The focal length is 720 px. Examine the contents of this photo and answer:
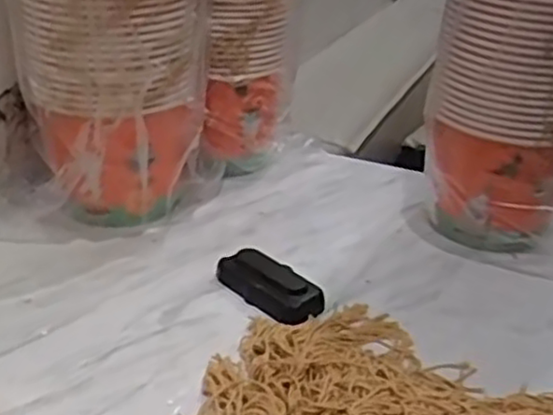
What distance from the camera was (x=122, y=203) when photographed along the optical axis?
73.7 cm

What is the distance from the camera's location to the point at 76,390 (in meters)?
0.541

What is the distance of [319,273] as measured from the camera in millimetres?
700

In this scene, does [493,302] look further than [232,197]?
No

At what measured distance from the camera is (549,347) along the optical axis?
0.609 m

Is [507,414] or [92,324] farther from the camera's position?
[92,324]

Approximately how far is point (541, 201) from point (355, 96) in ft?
2.873

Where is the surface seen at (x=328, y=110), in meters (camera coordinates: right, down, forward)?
(0.114, -0.213, 1.577)

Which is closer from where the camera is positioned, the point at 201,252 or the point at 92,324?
the point at 92,324

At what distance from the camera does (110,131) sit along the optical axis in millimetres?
664

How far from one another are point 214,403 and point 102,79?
30.3 centimetres

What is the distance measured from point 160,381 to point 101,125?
0.805ft

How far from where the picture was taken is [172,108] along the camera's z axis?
68.7 centimetres

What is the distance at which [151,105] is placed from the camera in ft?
2.259

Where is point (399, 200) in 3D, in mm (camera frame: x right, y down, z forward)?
(143, -8, 829)

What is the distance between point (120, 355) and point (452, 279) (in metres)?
0.327

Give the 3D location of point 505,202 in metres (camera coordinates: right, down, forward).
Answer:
(0.221, -0.005, 0.688)

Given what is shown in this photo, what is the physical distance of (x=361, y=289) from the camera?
678 millimetres

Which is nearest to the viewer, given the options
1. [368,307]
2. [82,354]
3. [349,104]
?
[82,354]

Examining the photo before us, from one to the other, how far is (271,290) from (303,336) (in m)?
0.057

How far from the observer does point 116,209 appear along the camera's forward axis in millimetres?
747

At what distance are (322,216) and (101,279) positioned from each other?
0.854ft

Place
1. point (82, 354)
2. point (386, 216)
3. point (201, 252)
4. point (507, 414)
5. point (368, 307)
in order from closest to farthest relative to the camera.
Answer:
point (507, 414) → point (82, 354) → point (368, 307) → point (201, 252) → point (386, 216)
